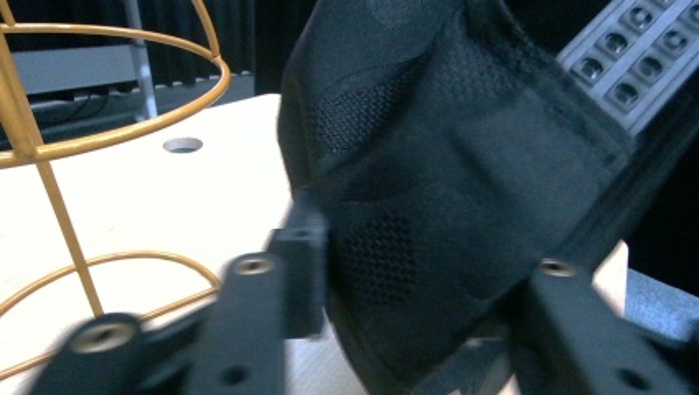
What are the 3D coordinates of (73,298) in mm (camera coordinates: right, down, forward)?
(-205, 75, 264)

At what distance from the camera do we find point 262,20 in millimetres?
1429

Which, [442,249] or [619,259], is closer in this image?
[442,249]

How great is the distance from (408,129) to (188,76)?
2486 mm

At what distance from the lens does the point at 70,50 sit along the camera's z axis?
4.578 feet

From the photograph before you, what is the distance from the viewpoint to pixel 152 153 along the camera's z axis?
44.7cm

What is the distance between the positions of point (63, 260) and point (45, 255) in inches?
0.66

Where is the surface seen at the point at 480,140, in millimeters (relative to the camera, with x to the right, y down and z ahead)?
(32, -14, 87)

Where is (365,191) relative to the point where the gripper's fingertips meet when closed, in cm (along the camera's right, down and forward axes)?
(-0.6, -0.9, -2.9)

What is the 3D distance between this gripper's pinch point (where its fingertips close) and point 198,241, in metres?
0.266

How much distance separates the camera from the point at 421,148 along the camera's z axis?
3.21 inches

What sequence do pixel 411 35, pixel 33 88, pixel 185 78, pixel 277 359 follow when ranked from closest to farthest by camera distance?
pixel 277 359 → pixel 411 35 → pixel 33 88 → pixel 185 78

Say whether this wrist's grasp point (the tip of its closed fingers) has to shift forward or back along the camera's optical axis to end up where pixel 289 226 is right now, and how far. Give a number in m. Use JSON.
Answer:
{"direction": "back", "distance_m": 0.027}

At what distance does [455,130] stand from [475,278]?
1.53 inches

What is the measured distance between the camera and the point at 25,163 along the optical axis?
94 mm

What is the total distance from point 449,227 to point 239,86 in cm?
261.1

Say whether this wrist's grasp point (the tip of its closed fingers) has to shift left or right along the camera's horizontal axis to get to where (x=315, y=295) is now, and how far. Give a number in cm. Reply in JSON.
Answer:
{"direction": "left", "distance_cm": 1.7}

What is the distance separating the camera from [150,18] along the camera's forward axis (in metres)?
1.860

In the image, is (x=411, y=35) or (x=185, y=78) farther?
(x=185, y=78)

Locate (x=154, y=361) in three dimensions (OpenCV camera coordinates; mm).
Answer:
(-33, 28, 61)

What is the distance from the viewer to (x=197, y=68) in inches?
88.20

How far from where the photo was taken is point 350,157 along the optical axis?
0.288 feet

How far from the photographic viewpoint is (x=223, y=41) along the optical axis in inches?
89.32

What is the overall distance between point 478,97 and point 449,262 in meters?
0.045

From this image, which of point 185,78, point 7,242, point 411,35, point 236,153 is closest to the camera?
point 411,35

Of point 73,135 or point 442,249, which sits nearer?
point 442,249

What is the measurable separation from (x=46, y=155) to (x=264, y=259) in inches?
2.84
